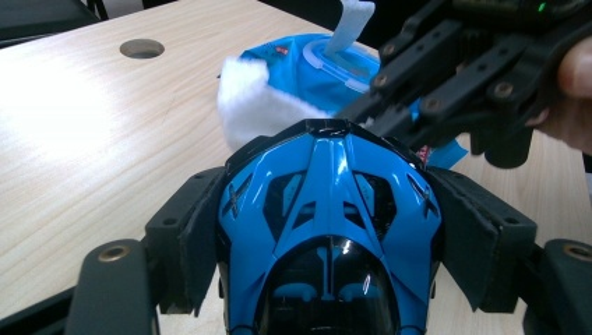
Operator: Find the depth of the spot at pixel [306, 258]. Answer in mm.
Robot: 75 mm
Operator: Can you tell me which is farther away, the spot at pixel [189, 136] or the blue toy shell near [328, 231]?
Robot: The spot at pixel [189, 136]
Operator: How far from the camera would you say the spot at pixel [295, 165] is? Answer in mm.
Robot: 79 mm
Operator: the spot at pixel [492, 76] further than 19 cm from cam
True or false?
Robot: False
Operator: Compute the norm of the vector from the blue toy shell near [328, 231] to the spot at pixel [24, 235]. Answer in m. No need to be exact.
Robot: 0.22 m
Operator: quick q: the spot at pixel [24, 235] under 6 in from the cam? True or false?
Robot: False
